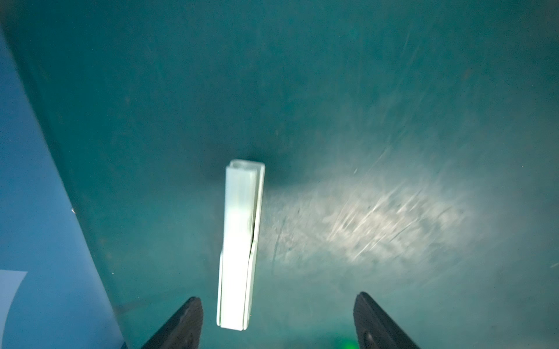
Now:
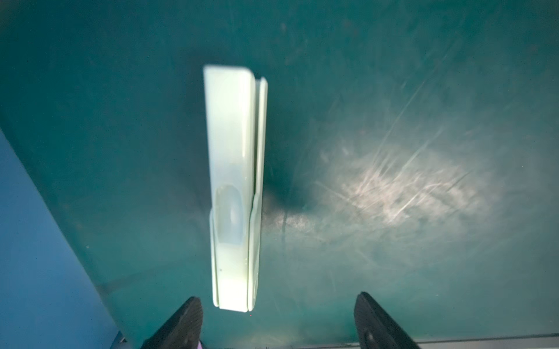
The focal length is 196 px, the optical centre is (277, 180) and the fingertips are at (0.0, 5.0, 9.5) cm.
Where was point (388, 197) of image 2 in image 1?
[349, 244]
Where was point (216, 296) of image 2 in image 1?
[219, 317]
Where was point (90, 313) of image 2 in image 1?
[105, 329]
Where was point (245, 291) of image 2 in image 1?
[242, 314]
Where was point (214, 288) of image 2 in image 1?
[218, 311]
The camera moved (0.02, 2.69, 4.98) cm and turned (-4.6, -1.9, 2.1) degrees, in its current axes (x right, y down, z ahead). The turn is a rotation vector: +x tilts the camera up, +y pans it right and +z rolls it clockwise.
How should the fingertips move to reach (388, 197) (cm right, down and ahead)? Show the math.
Same point in image 1: (349, 244)
Lens distortion: small
With the camera's turn undone = (349, 244) rotated by (4.6, 1.9, -2.1) degrees = (357, 225)
Disparity in x = 357 − 388 = -31 px
Pixels from centre = 357 − 277 = 80 px
Depth = (focal length × move right − pixels from centre × move ahead) / disparity = (196 × 0.02 − 80 × 4.98) / (-31) = (3.92 − 398.4) / (-31) = -394.48 / (-31) = 12.7 cm
Right of the camera = (x − centre x) × depth / focal length = (388 − 277) × 12.7 / 196 = 7.2 cm
Down from the camera = (y − centre y) × depth / focal length = (197 − 180) × 12.7 / 196 = 1.1 cm
From the fingertips = (right, down, depth) − fingertips = (7.2, 1.1, 12.7) − (0.0, 5.0, 9.5) = (7.2, -3.9, 3.2) cm
Between the fingers? no
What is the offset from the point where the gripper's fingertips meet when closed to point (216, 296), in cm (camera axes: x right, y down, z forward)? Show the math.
Same point in image 1: (219, 317)
Lens distortion: small
With the camera's turn undone = (219, 317) rotated by (4.6, 1.9, -2.1) degrees = (233, 296)
Disparity in x = 233 − 216 = 17 px
Pixels from centre = 233 − 277 = -44 px
Depth = (focal length × move right − pixels from centre × move ahead) / disparity = (196 × 0.02 − (-44) × 4.98) / 17 = (3.92 − (-219.12)) / 17 = 223.04 / 17 = 13.1 cm
Right of the camera ≈ -4.1 cm
Down from the camera ≈ 7.3 cm
From the fingertips = (right, down, depth) − fingertips = (-4.1, 7.3, 13.1) − (0.0, 5.0, 9.5) = (-4.1, 2.3, 3.6) cm
Between the fingers? no
